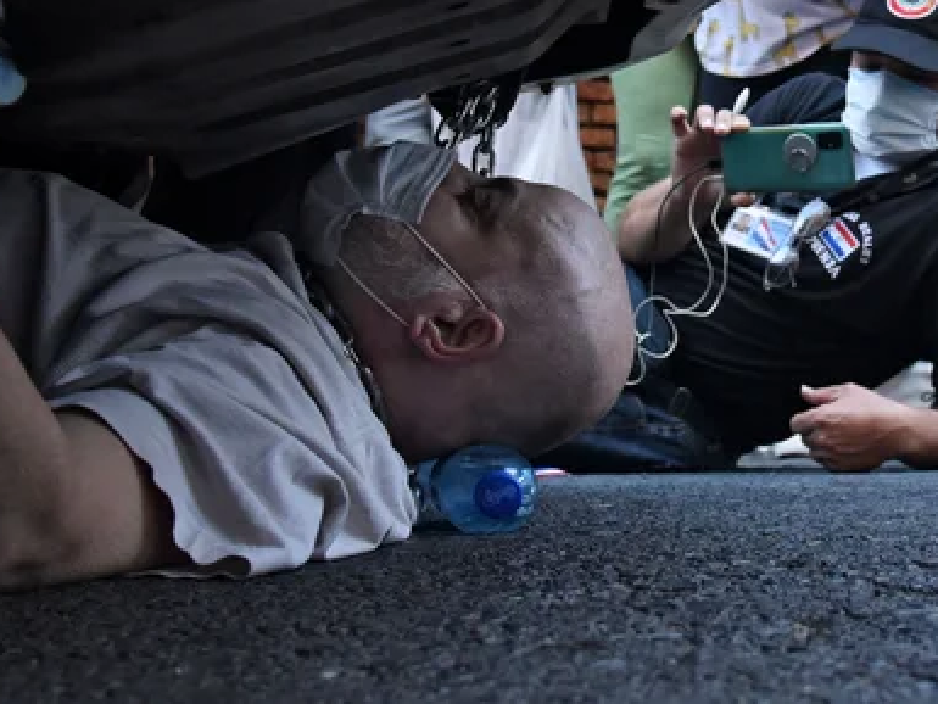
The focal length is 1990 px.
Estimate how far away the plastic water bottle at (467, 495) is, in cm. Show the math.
Opposite edges: (413, 490), (538, 490)
True size ≈ 13.4 cm
Size in the image = 538 - 413 = 125 px
Depth = focal length · true size / size in the image = 1990 · 13.4 / 125 = 213.3 cm
